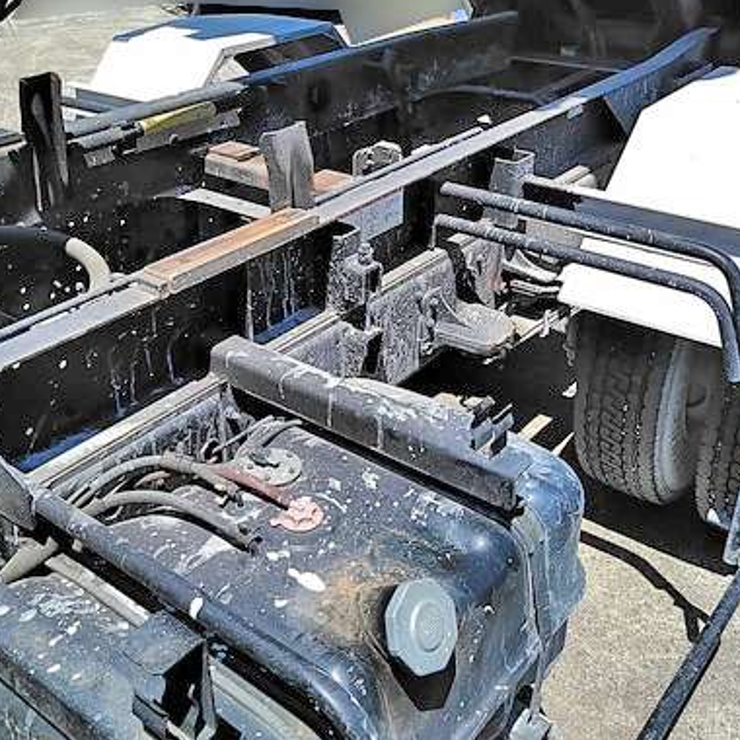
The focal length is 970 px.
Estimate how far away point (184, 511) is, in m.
1.050
